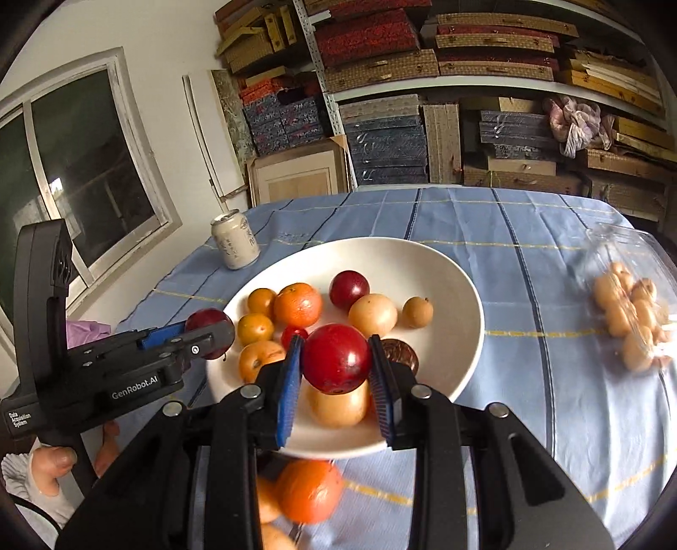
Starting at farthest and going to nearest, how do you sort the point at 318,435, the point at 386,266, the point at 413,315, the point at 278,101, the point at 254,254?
the point at 278,101
the point at 254,254
the point at 386,266
the point at 413,315
the point at 318,435

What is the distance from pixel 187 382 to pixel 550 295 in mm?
420

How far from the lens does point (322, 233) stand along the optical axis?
453 millimetres

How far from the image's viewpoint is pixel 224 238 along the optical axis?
0.390 meters

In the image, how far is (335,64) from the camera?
875 millimetres

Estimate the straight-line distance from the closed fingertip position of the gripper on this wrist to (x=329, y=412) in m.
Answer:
0.059

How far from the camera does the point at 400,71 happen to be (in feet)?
2.768

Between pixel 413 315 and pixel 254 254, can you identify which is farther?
pixel 254 254

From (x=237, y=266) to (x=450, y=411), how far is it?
16.23 inches

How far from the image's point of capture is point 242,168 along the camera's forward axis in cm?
147.3

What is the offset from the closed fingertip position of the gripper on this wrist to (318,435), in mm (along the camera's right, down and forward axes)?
(-12, 76, 32)

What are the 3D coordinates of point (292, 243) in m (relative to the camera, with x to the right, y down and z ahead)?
(-0.075, -0.062, 0.457)

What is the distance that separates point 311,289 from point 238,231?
0.208 metres

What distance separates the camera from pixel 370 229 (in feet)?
1.388

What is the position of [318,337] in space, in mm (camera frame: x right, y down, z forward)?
(-7, 25, 109)

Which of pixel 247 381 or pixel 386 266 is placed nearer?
pixel 247 381

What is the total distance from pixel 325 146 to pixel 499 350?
4.155 ft

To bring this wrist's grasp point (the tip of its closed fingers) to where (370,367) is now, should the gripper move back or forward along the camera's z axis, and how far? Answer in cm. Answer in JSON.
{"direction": "back", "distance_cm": 2.1}

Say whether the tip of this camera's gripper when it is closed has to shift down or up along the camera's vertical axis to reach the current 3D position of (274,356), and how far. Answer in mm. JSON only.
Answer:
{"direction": "down", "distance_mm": 25}

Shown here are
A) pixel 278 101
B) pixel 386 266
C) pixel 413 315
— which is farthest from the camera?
pixel 278 101

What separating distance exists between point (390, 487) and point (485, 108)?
4.363 feet

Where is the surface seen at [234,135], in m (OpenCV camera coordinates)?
(-0.627, -0.892, 1.359)

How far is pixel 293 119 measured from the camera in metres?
1.283

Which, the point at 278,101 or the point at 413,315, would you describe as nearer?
the point at 413,315

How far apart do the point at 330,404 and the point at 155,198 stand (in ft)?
4.787

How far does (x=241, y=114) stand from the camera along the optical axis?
135.1cm

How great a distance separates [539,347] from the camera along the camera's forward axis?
0.175 meters
